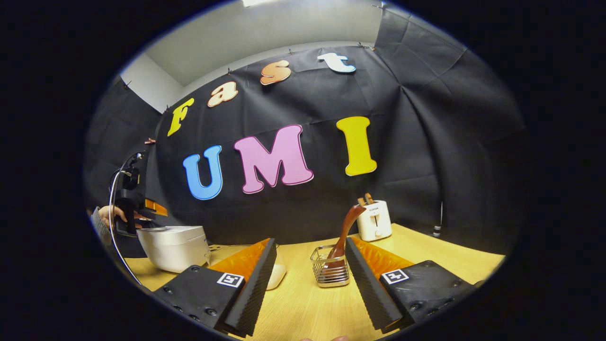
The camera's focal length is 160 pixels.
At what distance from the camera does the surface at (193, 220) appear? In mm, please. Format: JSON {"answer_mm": 706}
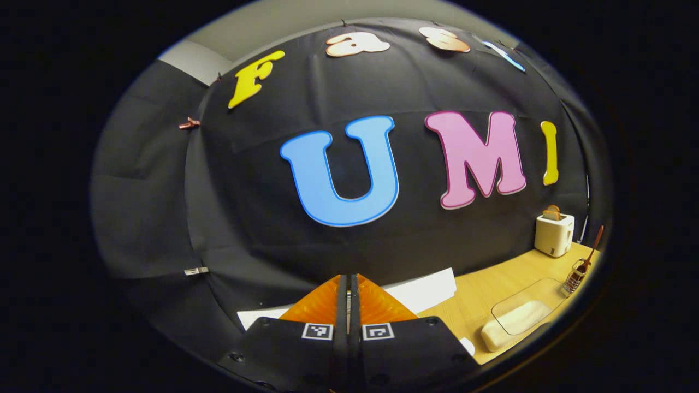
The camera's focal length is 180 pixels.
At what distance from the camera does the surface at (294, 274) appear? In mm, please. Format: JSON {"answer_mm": 565}
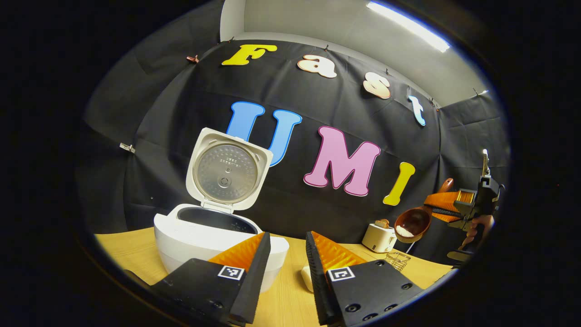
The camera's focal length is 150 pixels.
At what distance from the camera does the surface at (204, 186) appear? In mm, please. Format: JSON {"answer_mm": 370}
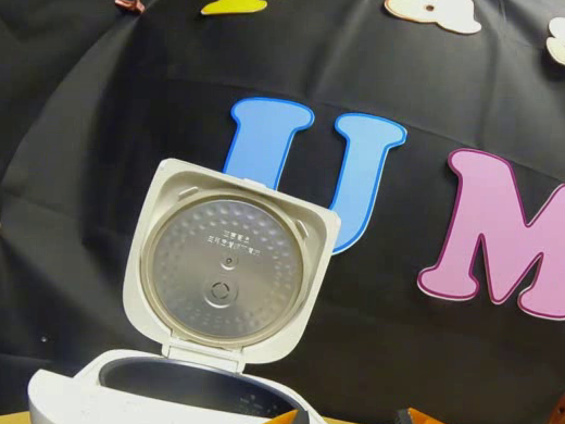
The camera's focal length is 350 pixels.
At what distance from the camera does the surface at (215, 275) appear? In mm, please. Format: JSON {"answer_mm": 402}
